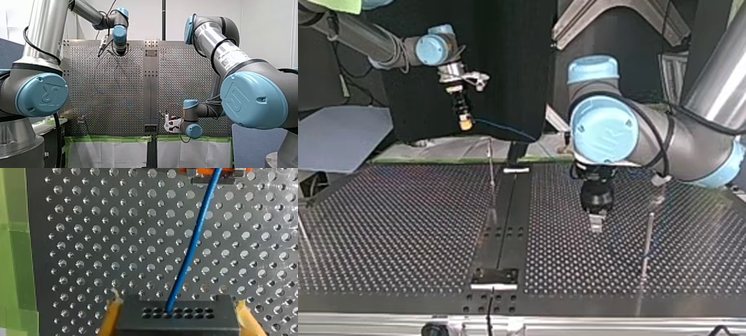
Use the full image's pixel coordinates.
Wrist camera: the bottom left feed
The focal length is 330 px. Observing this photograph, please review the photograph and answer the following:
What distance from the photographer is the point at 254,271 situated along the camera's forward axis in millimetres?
348

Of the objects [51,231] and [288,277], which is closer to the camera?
[288,277]

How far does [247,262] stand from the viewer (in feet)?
1.14

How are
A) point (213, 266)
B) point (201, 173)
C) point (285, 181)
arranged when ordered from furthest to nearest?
point (213, 266) → point (285, 181) → point (201, 173)

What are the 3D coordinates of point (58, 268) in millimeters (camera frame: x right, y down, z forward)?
(-101, 18, 382)

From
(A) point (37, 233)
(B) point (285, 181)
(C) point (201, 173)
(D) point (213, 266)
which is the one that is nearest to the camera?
(C) point (201, 173)

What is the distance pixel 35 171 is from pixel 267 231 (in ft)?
0.82

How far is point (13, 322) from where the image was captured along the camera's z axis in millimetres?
406

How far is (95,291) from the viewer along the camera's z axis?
38.1 cm

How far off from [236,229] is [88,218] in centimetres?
15.8

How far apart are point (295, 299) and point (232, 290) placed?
68 millimetres

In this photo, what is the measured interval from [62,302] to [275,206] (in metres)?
0.26

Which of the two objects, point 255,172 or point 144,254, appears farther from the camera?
point 144,254

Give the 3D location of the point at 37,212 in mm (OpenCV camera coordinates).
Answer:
(-120, -42, 372)

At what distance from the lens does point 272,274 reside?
1.134 feet

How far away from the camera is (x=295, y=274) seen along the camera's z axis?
34.2 cm

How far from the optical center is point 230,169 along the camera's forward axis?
7.10 inches

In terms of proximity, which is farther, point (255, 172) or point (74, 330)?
point (74, 330)

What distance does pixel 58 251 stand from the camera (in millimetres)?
378

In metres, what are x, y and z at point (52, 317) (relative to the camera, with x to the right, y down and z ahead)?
(-0.112, 0.077, 0.397)

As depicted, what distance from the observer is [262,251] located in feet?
1.12

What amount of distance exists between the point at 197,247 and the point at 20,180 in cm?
20.0

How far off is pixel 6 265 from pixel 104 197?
0.462 ft
